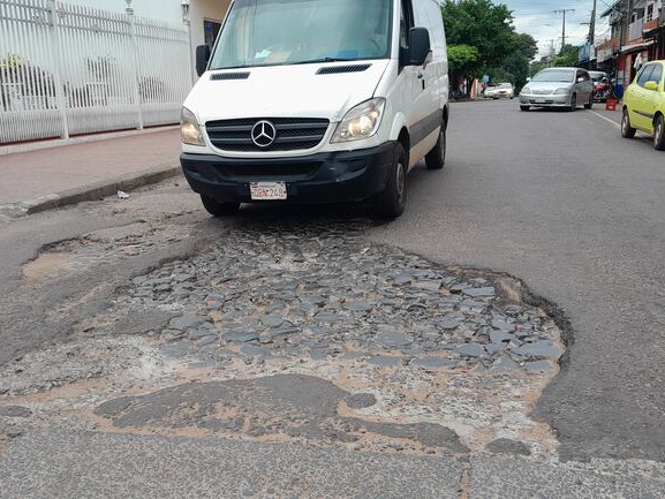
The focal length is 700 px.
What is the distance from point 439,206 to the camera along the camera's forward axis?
727 centimetres

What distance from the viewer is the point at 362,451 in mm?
2691

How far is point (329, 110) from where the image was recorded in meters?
5.67

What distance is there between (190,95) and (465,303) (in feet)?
11.3

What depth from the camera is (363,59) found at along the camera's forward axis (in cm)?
636

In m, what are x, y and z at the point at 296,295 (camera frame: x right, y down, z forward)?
(-0.23, 0.30, 4.55)

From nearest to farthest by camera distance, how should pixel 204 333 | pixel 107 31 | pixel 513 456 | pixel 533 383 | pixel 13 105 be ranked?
1. pixel 513 456
2. pixel 533 383
3. pixel 204 333
4. pixel 13 105
5. pixel 107 31

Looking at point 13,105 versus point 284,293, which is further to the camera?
point 13,105

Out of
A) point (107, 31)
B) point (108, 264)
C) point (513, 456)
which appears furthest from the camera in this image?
point (107, 31)

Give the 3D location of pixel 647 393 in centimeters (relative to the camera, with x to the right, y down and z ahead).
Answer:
(139, 64, 315)

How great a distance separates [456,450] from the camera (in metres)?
2.70

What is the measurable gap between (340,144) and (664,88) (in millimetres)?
8665

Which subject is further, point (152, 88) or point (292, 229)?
point (152, 88)

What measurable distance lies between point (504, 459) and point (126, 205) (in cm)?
620

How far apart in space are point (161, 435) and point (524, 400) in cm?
156

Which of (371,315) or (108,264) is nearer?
(371,315)

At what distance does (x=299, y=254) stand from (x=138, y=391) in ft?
8.07

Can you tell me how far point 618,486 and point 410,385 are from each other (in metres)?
1.04

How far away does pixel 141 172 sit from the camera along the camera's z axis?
9.63 m

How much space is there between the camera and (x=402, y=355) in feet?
11.8

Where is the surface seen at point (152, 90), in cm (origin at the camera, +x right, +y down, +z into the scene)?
(-428, -379, 1657)

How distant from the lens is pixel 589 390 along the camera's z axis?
10.4 feet

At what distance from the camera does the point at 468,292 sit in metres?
4.57
